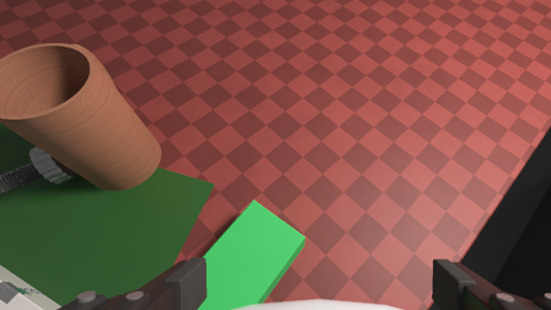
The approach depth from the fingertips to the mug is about 3.2 inches.
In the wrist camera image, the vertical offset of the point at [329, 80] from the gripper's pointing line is 6.0 inches up.
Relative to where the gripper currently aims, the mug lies 6.8 inches left and 3.0 inches up.
